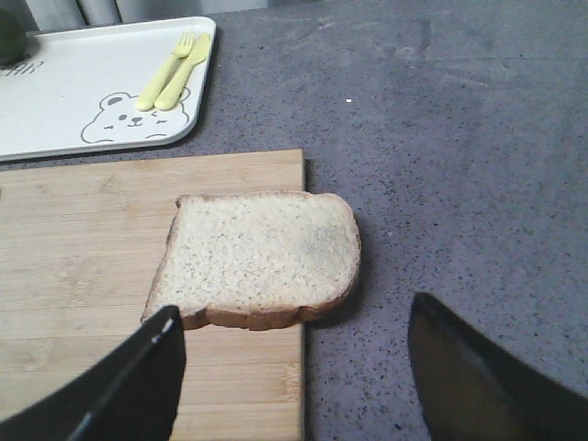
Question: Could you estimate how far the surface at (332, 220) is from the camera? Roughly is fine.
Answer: about 32 cm

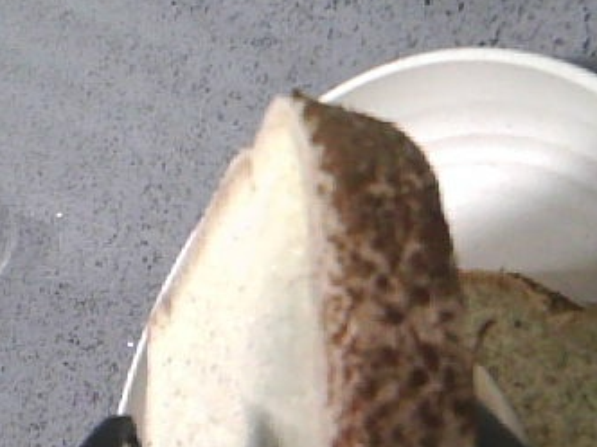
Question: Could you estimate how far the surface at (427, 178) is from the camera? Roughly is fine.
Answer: about 9 cm

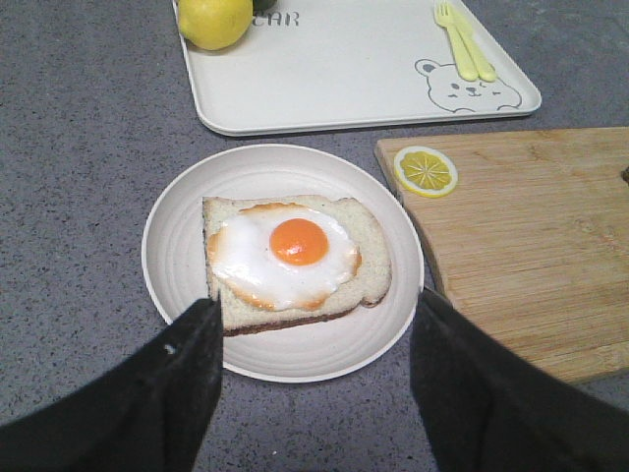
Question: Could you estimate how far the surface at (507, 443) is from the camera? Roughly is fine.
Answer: about 7 cm

